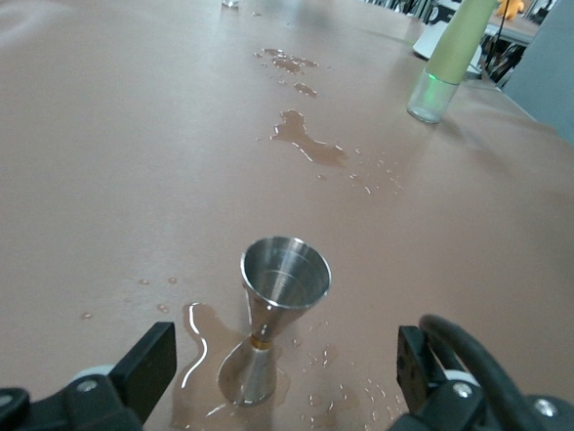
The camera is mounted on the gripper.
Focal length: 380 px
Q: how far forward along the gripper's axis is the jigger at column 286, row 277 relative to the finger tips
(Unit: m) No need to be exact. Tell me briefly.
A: Still 0.06 m.
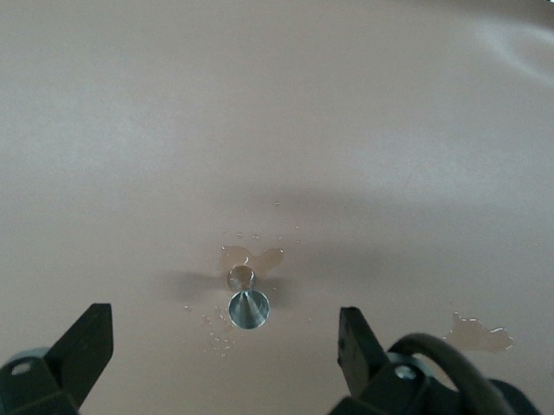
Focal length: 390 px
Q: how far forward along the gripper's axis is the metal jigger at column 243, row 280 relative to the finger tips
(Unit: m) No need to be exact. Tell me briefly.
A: Still 0.39 m.
